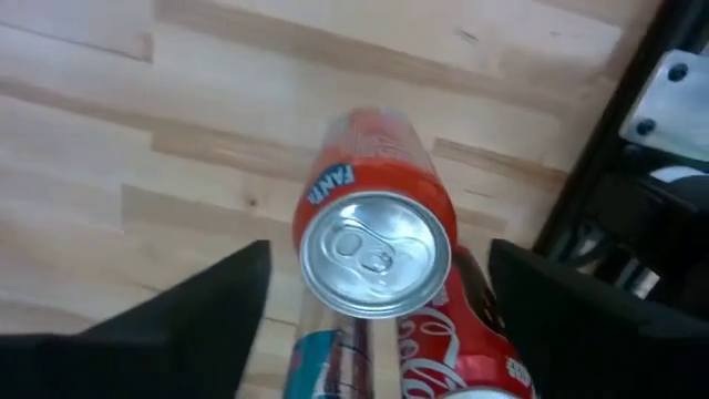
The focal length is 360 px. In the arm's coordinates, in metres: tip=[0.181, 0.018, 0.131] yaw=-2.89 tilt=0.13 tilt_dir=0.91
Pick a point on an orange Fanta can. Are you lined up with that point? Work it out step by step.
Orange Fanta can: at (377, 239)
Spot straight below the gripper: (388, 230)
Error right in the image ≈ -0.004 m
Error up in the image ≈ -0.003 m
Image right, in the arm's axes = (cos(yaw), sin(yaw)) = (cos(-2.89), sin(-2.89)) = (-0.969, -0.249)
Image up, in the arm's axes = (-sin(yaw), cos(yaw)) = (0.249, -0.969)
Move = error right × image right + error up × image up = -0.004 × (-0.969, -0.249) + (-0.003) × (0.249, -0.969) = (0.003, 0.004) m
Goal = tip + move = (0.181, 0.018) + (0.003, 0.004) = (0.184, 0.022) m
Length of the move = √(0.003² + 0.004²) = 0.005 m
Lined up (within 0.02 m)? 0.005 < 0.02, so yes
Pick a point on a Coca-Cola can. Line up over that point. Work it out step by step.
Coca-Cola can: at (465, 344)
Spot straight below the gripper: (388, 230)
Error right in the image ≈ 0.039 m
Error up in the image ≈ -0.074 m
Image right, in the arm's axes = (cos(yaw), sin(yaw)) = (cos(-2.89), sin(-2.89)) = (-0.969, -0.249)
Image up, in the arm's axes = (-sin(yaw), cos(yaw)) = (0.249, -0.969)
Move = error right × image right + error up × image up = 0.039 × (-0.969, -0.249) + (-0.074) × (0.249, -0.969) = (-0.056, 0.062) m
Goal = tip + move = (0.181, 0.018) + (-0.056, 0.062) = (0.125, 0.080) m
Length of the move = √((-0.056)² + 0.062²) = 0.084 m
Already lined up (within 0.02 m)? 0.084 ≥ 0.02, so no
